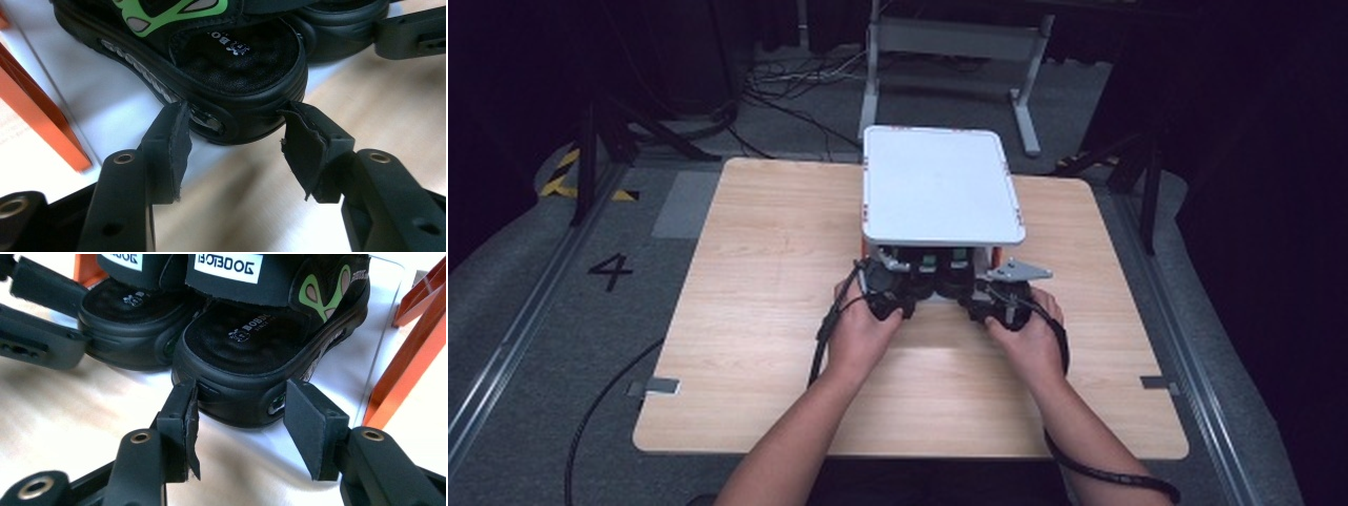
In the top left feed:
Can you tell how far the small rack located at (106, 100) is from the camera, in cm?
13.1 cm
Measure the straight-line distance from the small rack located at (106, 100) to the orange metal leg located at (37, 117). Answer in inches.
1.8 in
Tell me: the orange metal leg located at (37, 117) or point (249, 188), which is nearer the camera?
The orange metal leg located at (37, 117)
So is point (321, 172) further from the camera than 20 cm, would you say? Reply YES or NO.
NO
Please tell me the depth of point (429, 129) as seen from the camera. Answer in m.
0.139 m
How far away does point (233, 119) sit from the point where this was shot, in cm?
10.3 cm
